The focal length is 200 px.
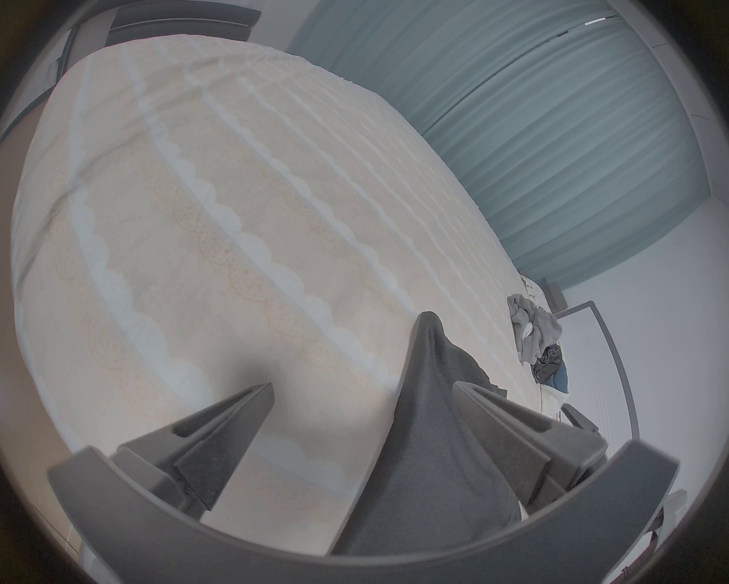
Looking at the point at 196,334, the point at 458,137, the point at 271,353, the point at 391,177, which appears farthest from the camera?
the point at 458,137

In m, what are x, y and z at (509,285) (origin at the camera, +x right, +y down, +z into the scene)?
(0.548, -0.028, 0.639)

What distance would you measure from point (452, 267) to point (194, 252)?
0.315 meters

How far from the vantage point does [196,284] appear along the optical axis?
0.083 m

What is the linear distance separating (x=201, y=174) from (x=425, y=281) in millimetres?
237

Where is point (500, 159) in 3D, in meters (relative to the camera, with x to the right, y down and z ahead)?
(0.930, -0.902, 1.006)

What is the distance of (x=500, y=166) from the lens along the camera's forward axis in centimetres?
103.3

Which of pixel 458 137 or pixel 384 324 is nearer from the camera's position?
pixel 384 324

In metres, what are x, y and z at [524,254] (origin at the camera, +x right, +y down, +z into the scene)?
(1.311, -0.311, 1.311)

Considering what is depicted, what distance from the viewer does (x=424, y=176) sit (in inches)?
17.35

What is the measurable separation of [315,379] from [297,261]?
0.077 m

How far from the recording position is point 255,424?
69mm

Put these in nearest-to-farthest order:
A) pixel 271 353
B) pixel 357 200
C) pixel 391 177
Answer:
pixel 271 353 → pixel 357 200 → pixel 391 177

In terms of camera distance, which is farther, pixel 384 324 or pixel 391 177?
pixel 391 177

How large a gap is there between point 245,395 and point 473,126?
165.4 centimetres

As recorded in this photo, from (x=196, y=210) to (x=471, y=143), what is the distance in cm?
158.6

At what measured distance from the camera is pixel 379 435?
11.5 centimetres

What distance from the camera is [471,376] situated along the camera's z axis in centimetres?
16.9

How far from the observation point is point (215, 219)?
0.101 metres

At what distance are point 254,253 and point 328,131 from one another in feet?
0.801

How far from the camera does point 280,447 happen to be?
0.078 m

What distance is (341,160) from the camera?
0.722 feet

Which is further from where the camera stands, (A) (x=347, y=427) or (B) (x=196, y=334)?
(A) (x=347, y=427)
